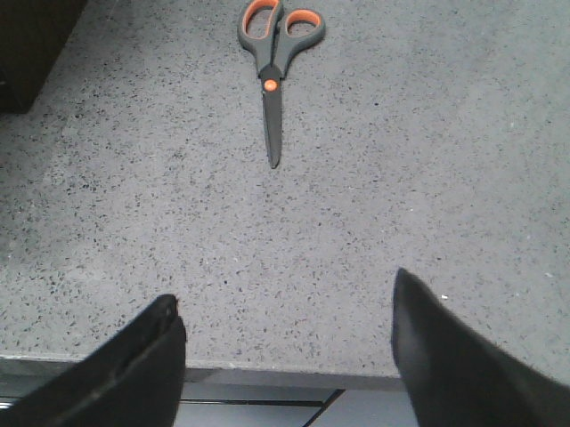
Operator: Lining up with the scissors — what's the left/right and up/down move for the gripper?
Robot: Left: 1.3 centimetres and up: 6.2 centimetres.
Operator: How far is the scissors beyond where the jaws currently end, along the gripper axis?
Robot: 31.0 centimetres.
